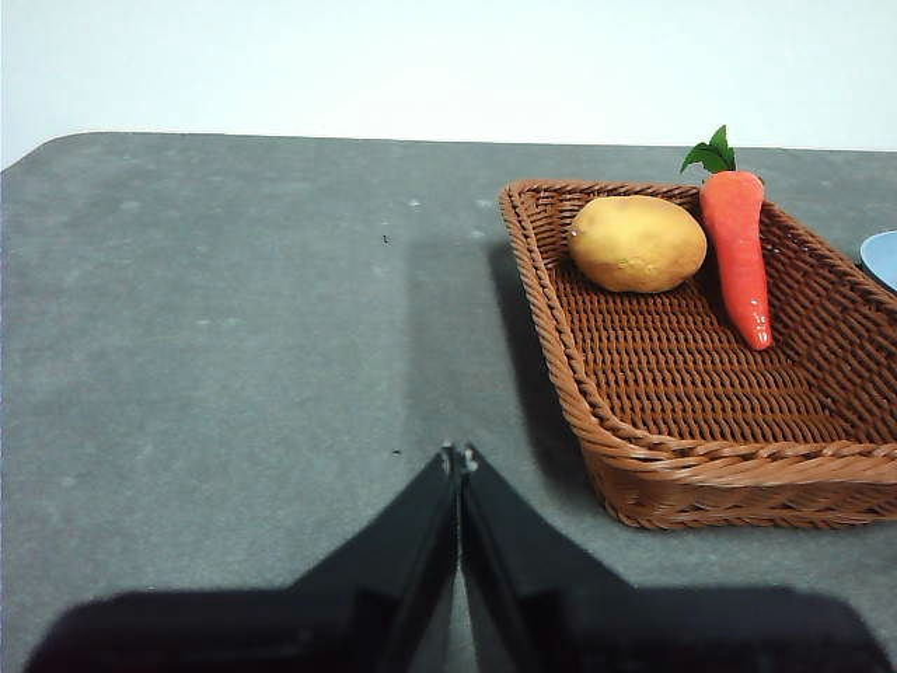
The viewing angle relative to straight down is 57°.
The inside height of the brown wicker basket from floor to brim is 5 centimeters.
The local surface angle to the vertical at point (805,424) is 90°.
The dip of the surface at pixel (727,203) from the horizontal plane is 31°.
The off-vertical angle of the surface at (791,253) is 24°.
